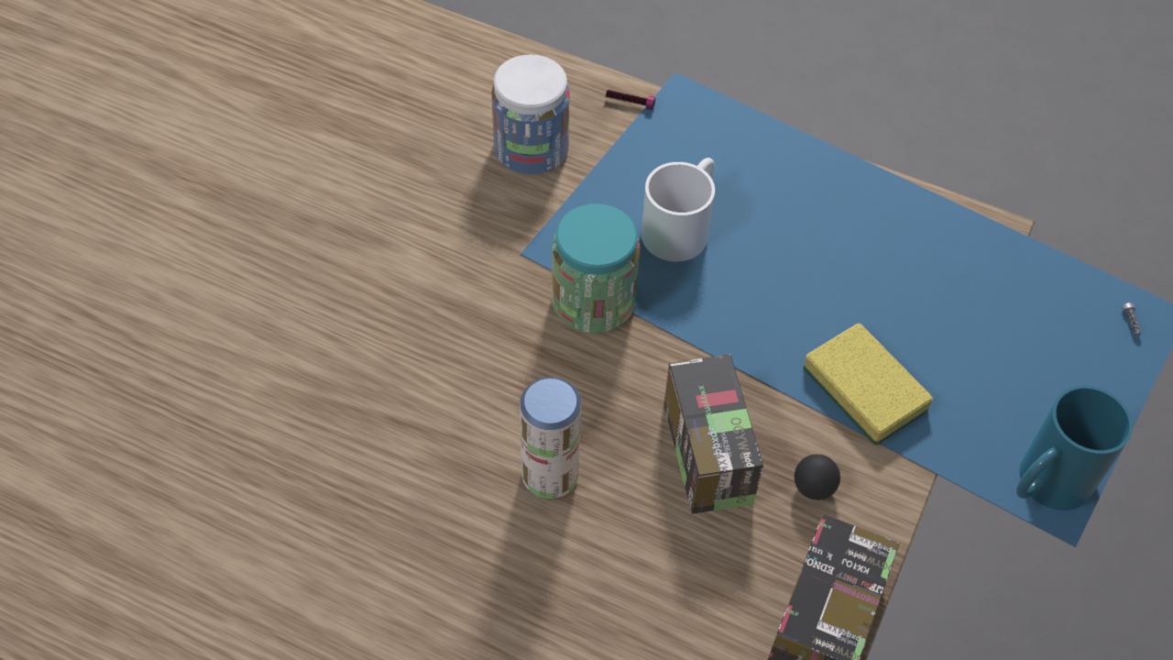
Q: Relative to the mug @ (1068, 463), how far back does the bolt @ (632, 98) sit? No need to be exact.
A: 1 ft more distance.
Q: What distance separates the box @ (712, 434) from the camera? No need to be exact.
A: Somewhere near 4 ft.
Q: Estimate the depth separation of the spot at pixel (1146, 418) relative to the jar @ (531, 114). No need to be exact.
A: My estimate is 3 ft.
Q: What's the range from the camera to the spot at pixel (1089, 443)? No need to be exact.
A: I'd say 4 ft.
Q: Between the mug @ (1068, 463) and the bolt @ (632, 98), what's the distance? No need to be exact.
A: Roughly 2 ft in a straight line.
